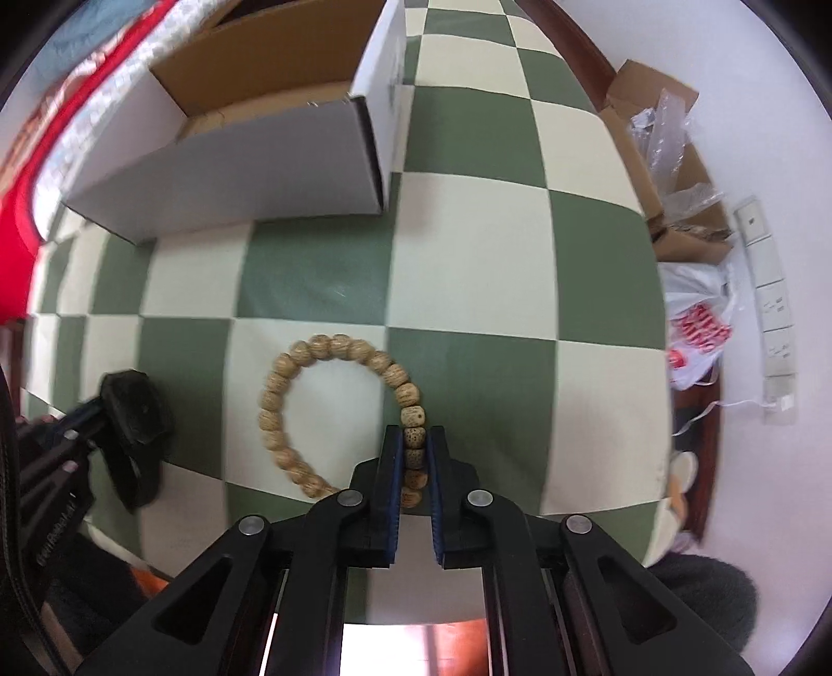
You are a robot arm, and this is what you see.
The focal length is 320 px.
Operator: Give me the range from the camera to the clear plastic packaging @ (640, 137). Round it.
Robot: The clear plastic packaging @ (640, 137) sits 48 cm from the camera.
